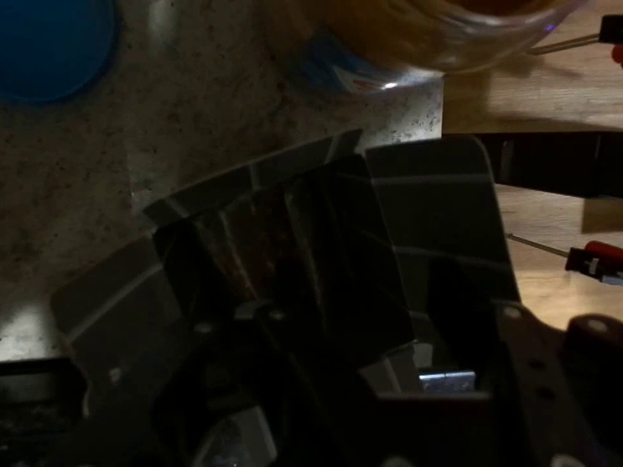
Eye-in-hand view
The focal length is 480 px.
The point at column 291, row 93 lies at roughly 297 mm from the camera.
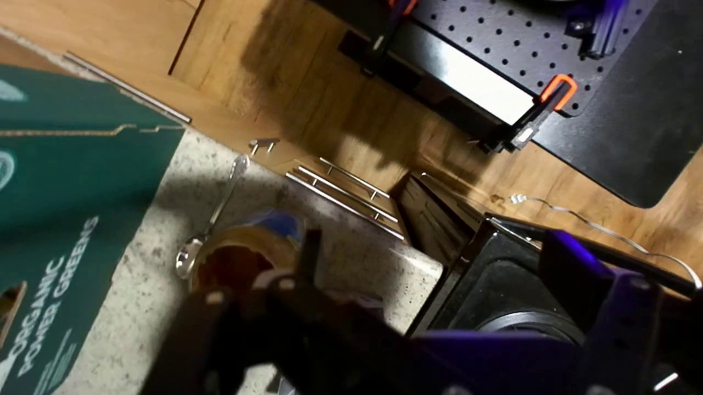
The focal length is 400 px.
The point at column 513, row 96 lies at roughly 500 mm from the camera.
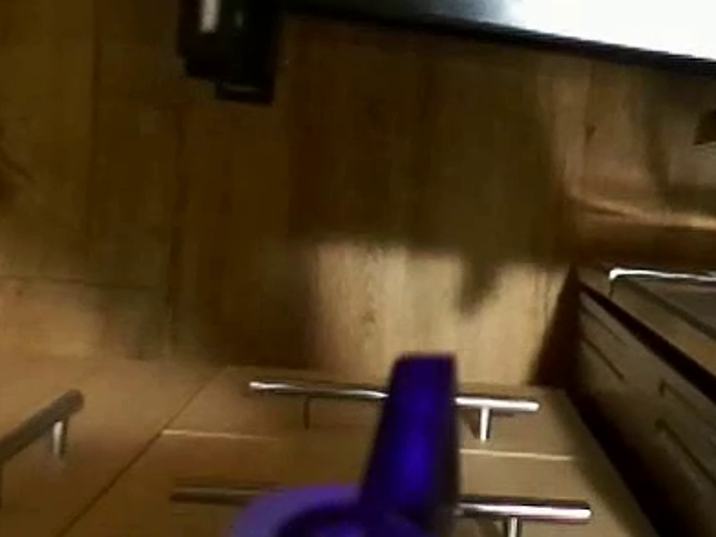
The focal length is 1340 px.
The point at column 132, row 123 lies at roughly 1267 mm from the camera.
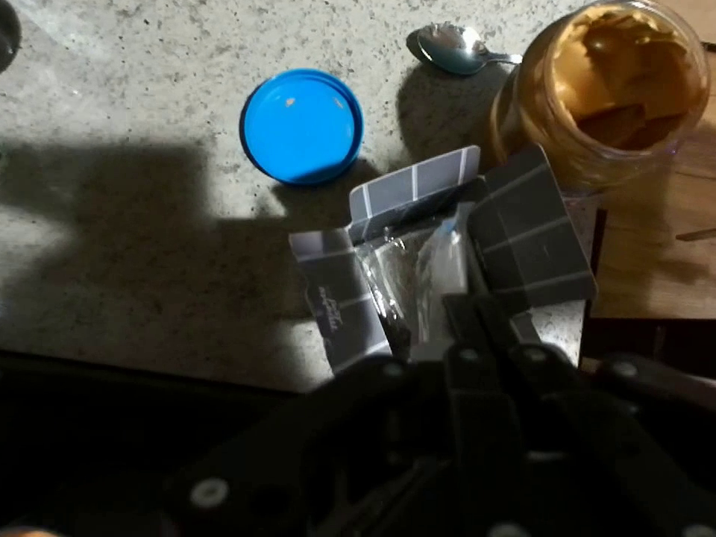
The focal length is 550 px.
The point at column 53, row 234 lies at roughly 438 mm from the camera.
